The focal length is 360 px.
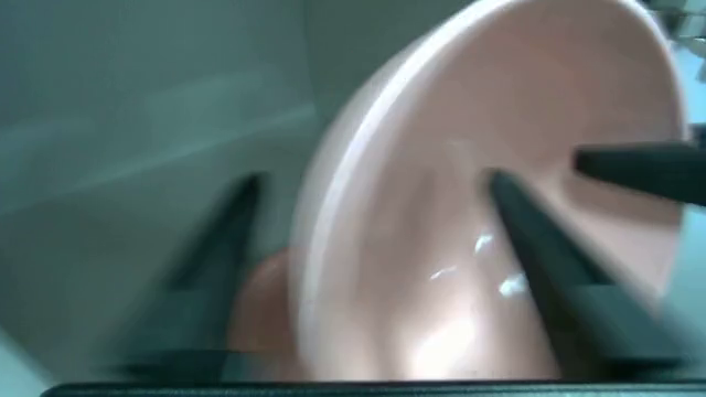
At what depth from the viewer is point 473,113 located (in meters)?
0.170

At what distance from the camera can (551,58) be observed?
154mm

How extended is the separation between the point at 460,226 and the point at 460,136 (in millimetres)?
48

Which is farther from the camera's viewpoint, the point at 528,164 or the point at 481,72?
the point at 528,164

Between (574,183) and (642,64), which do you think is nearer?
(642,64)

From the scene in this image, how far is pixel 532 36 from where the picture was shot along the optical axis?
141mm

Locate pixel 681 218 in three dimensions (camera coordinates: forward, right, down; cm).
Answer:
(17.4, 16.0, 0.7)

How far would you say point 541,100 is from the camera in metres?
0.172

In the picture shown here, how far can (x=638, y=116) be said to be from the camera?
169 millimetres

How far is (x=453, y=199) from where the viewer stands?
0.189m

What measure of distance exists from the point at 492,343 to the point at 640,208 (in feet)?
0.335

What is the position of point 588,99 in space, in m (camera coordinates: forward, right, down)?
(0.171, 0.113, -0.050)

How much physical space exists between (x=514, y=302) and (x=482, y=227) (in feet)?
0.139

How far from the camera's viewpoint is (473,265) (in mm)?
195

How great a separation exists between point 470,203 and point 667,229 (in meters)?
0.095

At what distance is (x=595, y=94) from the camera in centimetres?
16.8

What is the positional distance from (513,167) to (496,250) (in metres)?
0.046

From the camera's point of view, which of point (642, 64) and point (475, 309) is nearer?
point (642, 64)

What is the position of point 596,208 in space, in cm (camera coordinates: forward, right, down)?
(19.3, 13.1, 0.3)

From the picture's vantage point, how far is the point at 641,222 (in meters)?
0.183

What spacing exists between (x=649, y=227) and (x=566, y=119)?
69mm
